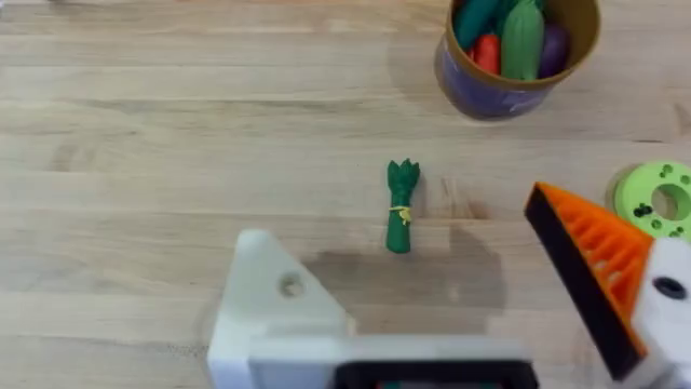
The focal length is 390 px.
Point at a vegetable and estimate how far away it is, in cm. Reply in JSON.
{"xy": [524, 26], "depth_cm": 38.3}
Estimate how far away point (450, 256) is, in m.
0.421
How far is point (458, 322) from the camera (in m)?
0.402
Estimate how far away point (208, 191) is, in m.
0.457
